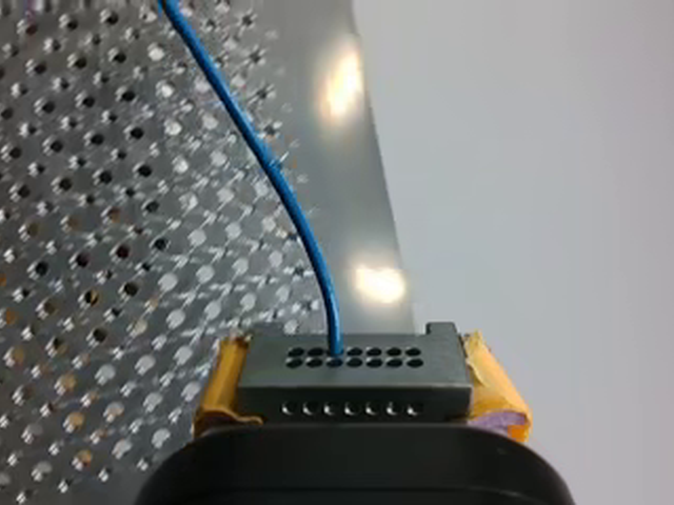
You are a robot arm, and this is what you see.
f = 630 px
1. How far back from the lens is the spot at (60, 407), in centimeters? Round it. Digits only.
33
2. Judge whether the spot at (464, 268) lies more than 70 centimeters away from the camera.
no
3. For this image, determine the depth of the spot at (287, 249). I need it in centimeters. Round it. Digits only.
35
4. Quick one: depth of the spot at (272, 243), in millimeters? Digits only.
353
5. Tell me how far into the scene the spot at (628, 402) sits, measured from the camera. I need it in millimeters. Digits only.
444
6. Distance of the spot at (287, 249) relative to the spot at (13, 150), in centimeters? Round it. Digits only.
15
